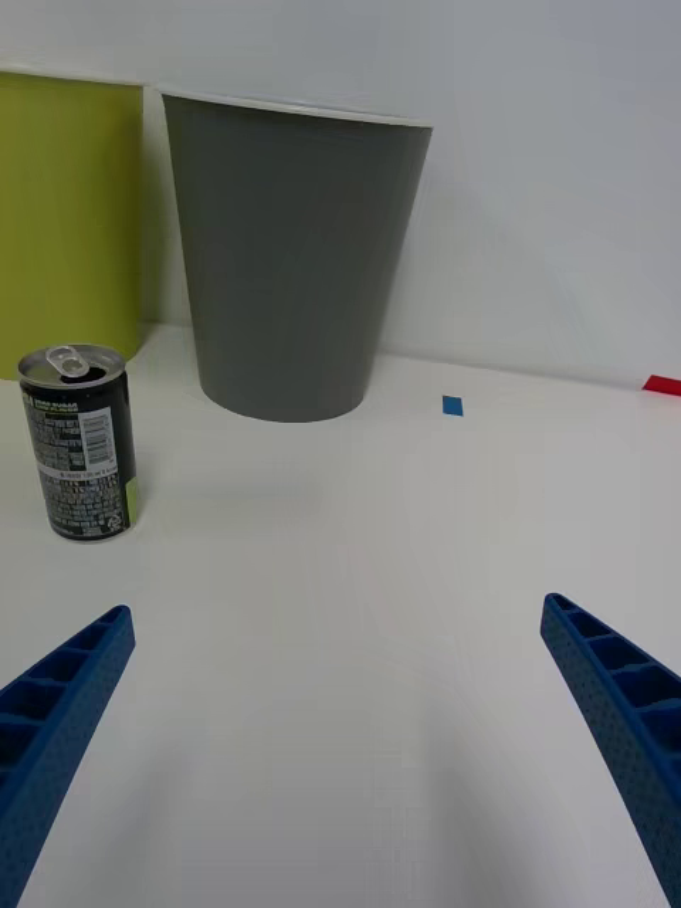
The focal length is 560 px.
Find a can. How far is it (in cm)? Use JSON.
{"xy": [80, 443], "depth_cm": 28.5}
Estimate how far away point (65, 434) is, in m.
0.280
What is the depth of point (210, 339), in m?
0.448
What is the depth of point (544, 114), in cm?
49.0
